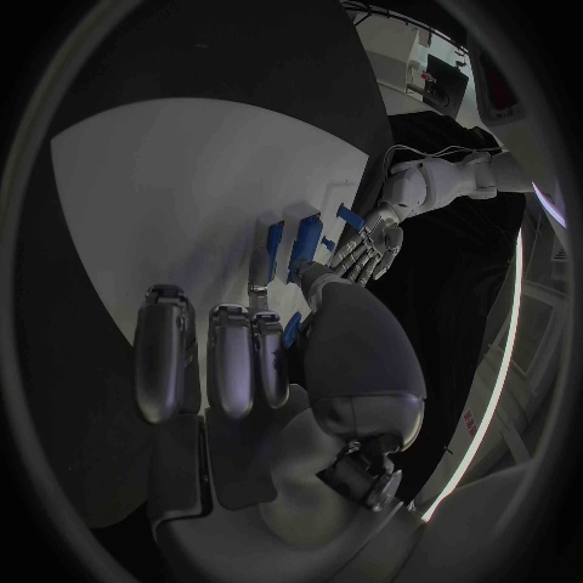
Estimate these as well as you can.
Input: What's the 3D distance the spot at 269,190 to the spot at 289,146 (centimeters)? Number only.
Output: 3.3
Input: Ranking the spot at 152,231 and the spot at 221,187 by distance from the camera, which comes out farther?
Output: spot at 221,187
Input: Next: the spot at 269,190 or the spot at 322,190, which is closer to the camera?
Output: spot at 269,190
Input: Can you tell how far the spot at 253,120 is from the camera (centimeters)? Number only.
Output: 7.5
